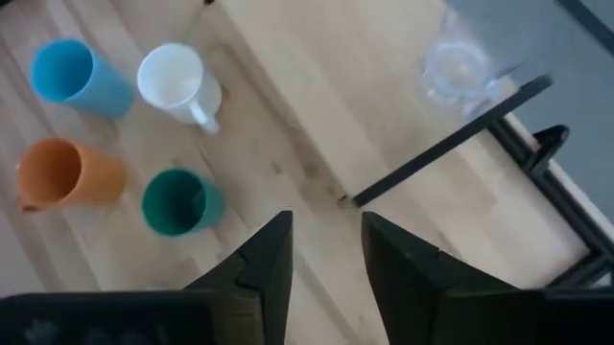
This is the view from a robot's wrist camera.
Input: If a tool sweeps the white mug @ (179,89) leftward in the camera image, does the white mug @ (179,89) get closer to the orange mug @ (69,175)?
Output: Yes.
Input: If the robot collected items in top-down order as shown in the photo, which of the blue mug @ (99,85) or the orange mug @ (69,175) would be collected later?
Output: The orange mug.
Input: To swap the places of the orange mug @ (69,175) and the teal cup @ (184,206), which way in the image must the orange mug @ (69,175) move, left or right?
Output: Right.
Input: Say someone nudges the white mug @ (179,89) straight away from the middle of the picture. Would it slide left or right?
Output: Left.
